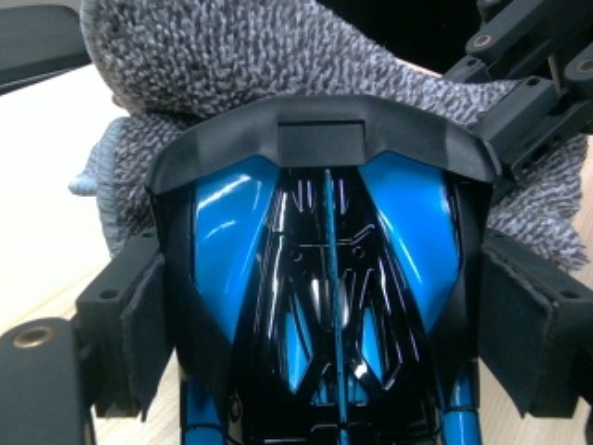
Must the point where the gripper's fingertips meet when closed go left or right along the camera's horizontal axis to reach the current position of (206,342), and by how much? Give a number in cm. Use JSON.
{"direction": "left", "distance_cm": 2.2}

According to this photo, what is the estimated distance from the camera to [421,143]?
0.265 feet

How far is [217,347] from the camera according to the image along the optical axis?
7.8cm

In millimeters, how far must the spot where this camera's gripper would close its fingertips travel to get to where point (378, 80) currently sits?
56

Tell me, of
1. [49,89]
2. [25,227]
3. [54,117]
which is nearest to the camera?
[25,227]

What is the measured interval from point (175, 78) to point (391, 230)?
7.6 cm

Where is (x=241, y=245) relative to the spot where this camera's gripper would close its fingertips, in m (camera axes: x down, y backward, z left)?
(-0.003, 0.034, 0.015)

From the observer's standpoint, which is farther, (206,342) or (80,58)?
(80,58)

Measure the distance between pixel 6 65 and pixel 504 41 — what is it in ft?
3.295

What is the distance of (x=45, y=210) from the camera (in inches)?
10.20

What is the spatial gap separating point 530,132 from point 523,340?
0.208 ft

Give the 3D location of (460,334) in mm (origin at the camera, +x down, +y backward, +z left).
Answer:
(22, -80, -32)

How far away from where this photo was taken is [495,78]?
0.133 m

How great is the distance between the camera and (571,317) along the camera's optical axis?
5.9 cm

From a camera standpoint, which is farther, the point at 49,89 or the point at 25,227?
the point at 49,89

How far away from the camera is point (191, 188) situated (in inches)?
3.11

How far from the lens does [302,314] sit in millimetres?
78

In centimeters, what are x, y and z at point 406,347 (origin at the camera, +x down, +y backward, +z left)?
(2.4, -7.9, -2.1)

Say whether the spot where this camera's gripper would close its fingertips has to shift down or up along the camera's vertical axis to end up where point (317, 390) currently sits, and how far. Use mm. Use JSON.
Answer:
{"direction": "down", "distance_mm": 24}

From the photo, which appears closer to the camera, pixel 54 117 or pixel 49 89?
pixel 54 117

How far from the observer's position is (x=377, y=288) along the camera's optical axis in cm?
8.0

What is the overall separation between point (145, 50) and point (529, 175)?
11.1cm

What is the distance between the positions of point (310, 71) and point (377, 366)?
0.085 metres

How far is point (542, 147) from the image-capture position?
0.109 m

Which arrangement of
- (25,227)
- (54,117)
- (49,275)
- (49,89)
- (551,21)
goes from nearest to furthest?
(551,21)
(49,275)
(25,227)
(54,117)
(49,89)

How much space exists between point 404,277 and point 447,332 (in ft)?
0.045

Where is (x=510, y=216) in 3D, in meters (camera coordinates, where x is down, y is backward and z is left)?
(-0.002, -0.110, -0.057)
